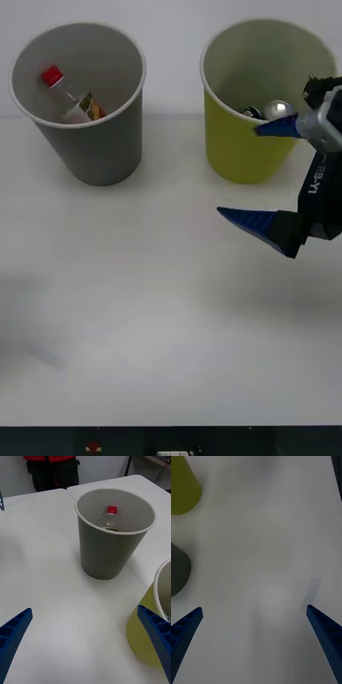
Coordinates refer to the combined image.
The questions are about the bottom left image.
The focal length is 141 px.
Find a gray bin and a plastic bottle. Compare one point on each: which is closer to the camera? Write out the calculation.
Gray bin: at (107, 548), depth ≈ 34.5 cm
Plastic bottle: at (111, 519), depth ≈ 44.1 cm
Depths: 34.5 < 44.1
Closer to the camera: gray bin
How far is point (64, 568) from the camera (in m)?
0.512
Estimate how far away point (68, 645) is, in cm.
36.4
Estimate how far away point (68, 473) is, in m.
1.181
